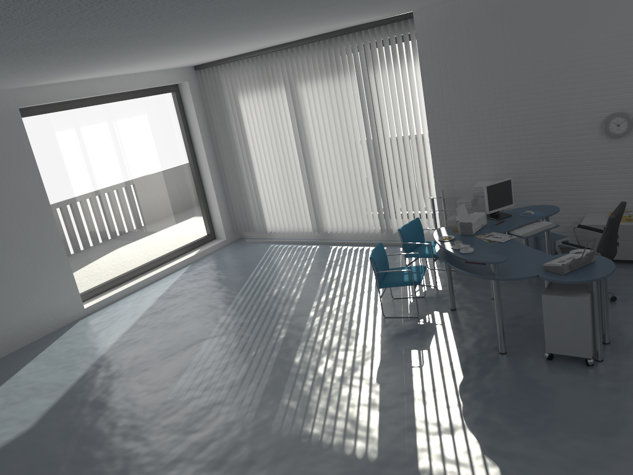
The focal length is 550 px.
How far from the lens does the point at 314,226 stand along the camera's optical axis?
30.3 feet

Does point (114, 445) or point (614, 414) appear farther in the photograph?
point (114, 445)

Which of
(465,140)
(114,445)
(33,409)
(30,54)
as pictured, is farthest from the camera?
(465,140)

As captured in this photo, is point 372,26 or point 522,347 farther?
point 372,26

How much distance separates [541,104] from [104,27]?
500 cm

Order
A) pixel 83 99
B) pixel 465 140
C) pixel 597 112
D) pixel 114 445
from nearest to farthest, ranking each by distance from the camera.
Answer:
pixel 114 445 < pixel 597 112 < pixel 465 140 < pixel 83 99

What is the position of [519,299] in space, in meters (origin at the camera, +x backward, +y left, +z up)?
(-5.83, -2.16, -0.66)

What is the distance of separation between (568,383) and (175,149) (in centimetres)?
741

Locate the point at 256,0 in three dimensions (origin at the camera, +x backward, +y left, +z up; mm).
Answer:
(-3774, 415, 1632)

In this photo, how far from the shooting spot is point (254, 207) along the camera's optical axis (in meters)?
9.79

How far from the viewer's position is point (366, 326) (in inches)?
232

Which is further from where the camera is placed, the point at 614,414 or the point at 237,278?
the point at 237,278

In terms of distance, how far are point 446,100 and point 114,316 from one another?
537 centimetres

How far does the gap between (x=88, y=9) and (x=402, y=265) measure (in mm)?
5335

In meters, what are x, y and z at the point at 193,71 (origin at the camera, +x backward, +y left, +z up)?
(-9.48, 2.12, 2.87)

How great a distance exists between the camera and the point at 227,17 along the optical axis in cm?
432

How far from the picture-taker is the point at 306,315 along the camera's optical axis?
6.47 metres

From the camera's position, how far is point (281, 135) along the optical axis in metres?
8.96

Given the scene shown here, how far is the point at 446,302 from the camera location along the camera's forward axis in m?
6.09

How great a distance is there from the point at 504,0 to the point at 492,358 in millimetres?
4175

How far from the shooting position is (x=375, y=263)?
19.3ft

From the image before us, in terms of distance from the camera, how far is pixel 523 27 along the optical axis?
636 cm

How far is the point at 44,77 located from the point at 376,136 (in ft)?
14.4
